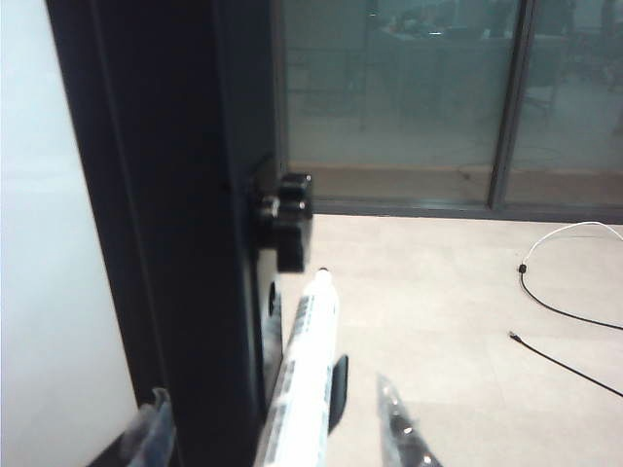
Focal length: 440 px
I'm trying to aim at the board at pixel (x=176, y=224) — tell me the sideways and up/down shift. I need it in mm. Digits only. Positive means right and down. -17, -41
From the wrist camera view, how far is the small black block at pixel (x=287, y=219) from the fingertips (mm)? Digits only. 40
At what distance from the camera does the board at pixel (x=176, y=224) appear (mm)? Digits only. 81
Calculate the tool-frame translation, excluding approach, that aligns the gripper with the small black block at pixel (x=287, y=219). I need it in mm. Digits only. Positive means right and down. 3, -37
